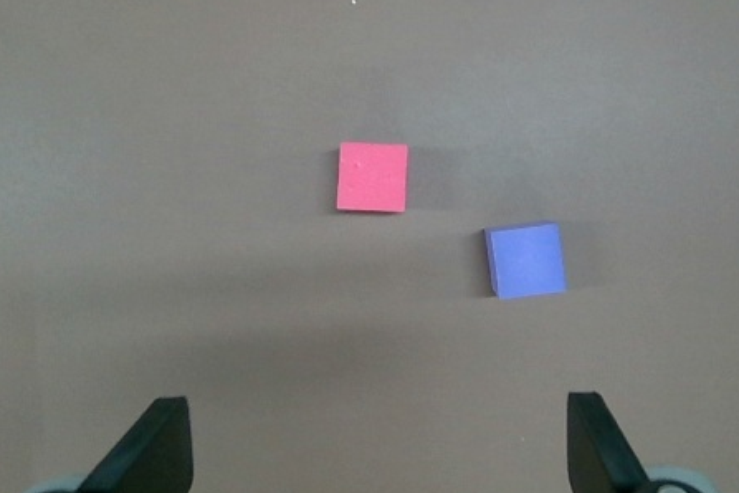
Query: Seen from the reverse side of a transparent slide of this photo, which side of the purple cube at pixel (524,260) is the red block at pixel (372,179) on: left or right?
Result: right
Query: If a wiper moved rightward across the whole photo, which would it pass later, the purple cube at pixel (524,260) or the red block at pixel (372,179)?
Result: the purple cube
